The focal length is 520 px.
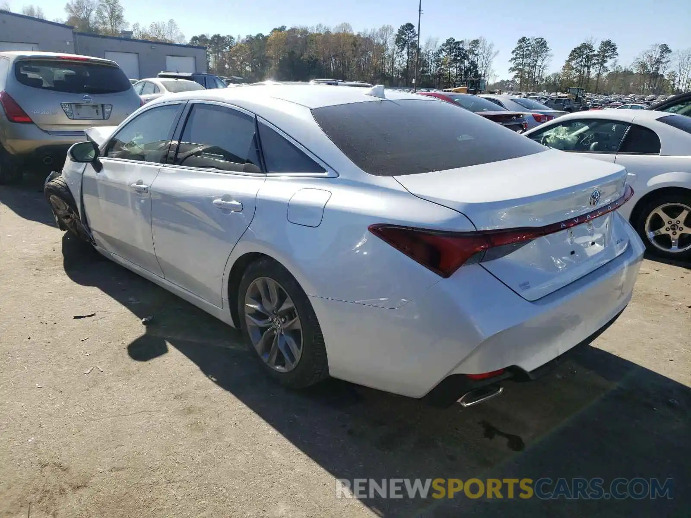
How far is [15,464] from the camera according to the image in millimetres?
2357

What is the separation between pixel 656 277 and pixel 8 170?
8.52 meters

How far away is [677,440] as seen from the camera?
253cm

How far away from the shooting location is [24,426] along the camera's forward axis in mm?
2609

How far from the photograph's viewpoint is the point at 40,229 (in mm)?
5887

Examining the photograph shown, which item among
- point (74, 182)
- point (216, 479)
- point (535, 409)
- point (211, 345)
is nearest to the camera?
point (216, 479)

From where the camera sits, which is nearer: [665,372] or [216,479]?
[216,479]

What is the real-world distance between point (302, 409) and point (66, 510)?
1.13 m

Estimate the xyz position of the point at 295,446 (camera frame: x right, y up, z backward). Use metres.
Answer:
(-0.24, -0.89, -2.48)

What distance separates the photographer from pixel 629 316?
391cm

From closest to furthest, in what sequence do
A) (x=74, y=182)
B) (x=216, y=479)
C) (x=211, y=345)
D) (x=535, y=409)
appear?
(x=216, y=479)
(x=535, y=409)
(x=211, y=345)
(x=74, y=182)

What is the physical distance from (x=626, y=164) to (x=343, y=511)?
4.82m

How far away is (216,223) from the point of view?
295 centimetres

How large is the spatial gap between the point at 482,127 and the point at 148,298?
9.22ft

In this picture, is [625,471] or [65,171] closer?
[625,471]

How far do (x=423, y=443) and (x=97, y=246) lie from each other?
338 centimetres

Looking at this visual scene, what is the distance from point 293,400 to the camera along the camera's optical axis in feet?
9.27

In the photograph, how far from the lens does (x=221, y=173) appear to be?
3.05m

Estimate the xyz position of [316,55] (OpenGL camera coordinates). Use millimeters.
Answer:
(-4383, 30613, -78750)

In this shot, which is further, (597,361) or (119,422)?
(597,361)

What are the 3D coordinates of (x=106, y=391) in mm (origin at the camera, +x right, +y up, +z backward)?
(-1325, -737, -2908)

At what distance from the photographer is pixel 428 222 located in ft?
6.70

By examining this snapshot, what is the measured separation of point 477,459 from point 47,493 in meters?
1.87
